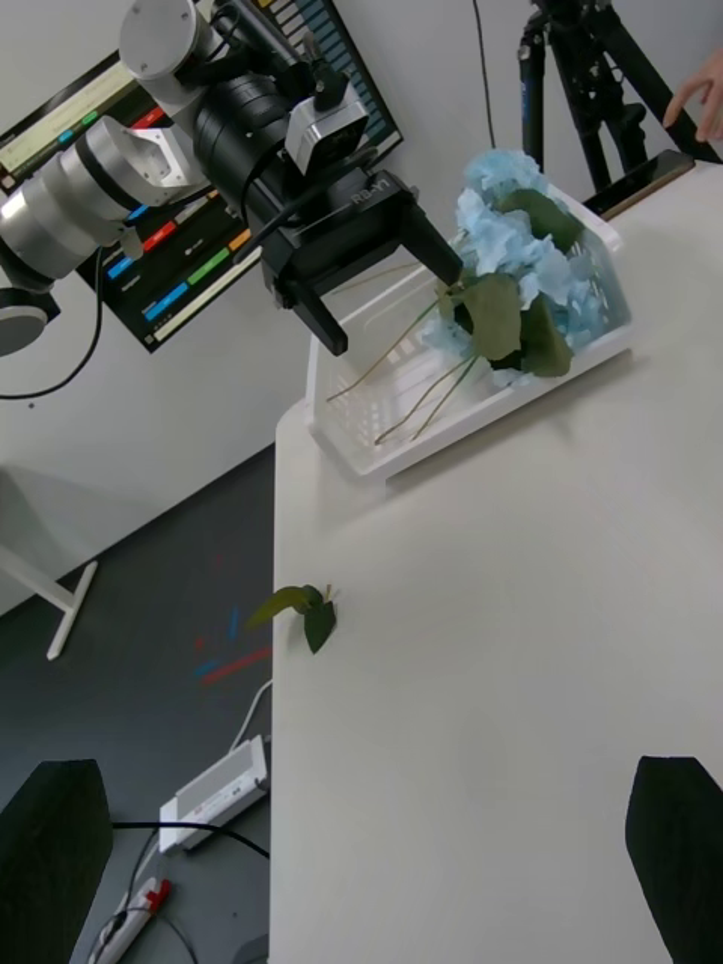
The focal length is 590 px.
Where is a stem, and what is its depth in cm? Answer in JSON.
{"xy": [433, 386], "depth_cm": 78.3}
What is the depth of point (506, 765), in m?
0.398
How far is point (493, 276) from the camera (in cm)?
61.3
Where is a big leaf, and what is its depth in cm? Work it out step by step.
Pixel: (493, 309)
Edges: (488, 274), (496, 358)
Size in the image = sqrt((496 - 488)^2 + (358 - 274)^2) = 84 px
Actual size: about 8.8 cm
Distance = focal length * actual size / size in the image = 590 * 8.8 / 84 = 61.8 cm
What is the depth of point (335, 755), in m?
0.488
